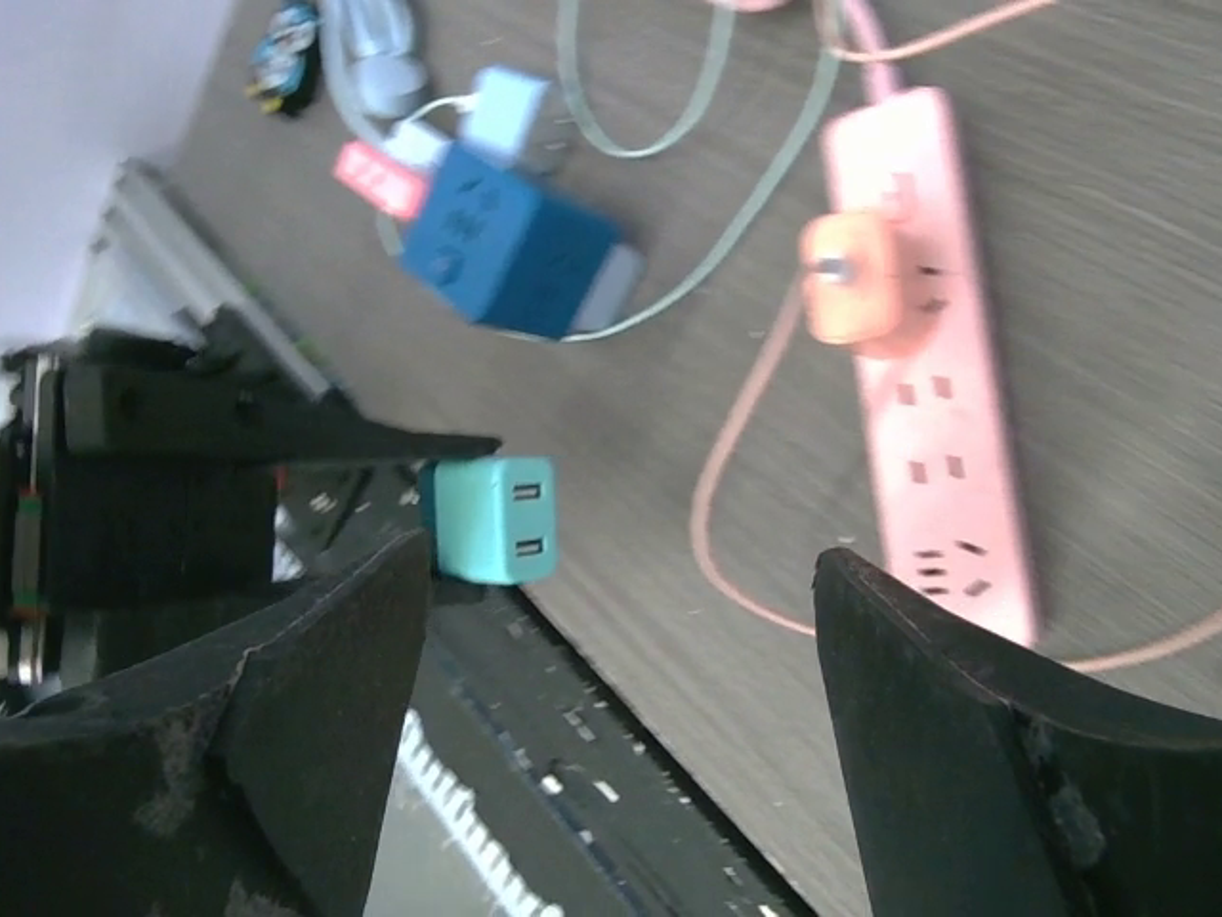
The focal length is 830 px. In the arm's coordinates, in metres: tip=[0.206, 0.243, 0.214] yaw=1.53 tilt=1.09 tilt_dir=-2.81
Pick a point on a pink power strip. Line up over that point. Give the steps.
Pink power strip: pixel (927, 371)
Going straight down, the gripper lands at: (926, 545)
Error right in the image ≈ 0.011 m
Error up in the image ≈ 0.060 m
Image right, in the arm's axes = (cos(yaw), sin(yaw)) = (cos(1.53), sin(1.53)) = (0.041, 0.999)
Image up, in the arm's axes = (-sin(yaw), cos(yaw)) = (-0.999, 0.041)
Move = error right × image right + error up × image up = 0.011 × (0.041, 0.999) + 0.060 × (-0.999, 0.041) = (-0.059, 0.013) m
Goal = tip + move = (0.206, 0.243) + (-0.059, 0.013) = (0.147, 0.256) m
Length of the move = √((-0.059)² + 0.013²) = 0.060 m
Lined up to begin with (within 0.02 m)? 0.060 ≥ 0.02, so no
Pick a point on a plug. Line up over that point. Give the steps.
Plug: pixel (487, 495)
Going straight down, the gripper lands at: (926, 545)
Error right in the image ≈ -0.099 m
Error up in the image ≈ 0.015 m
Image right, in the arm's axes = (cos(yaw), sin(yaw)) = (cos(1.53), sin(1.53)) = (0.041, 0.999)
Image up, in the arm's axes = (-sin(yaw), cos(yaw)) = (-0.999, 0.041)
Move = error right × image right + error up × image up = -0.099 × (0.041, 0.999) + 0.015 × (-0.999, 0.041) = (-0.019, -0.098) m
Goal = tip + move = (0.206, 0.243) + (-0.019, -0.098) = (0.187, 0.145) m
Length of the move = √((-0.019)² + (-0.098)²) = 0.100 m
Lined up to begin with (within 0.02 m)? 0.100 ≥ 0.02, so no
